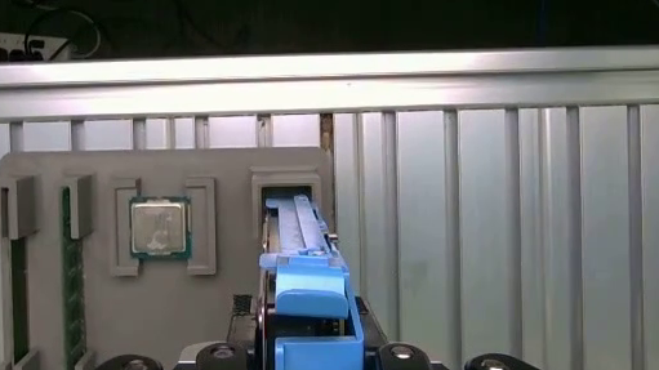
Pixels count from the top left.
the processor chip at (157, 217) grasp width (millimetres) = 34
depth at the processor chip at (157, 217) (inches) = 12.0
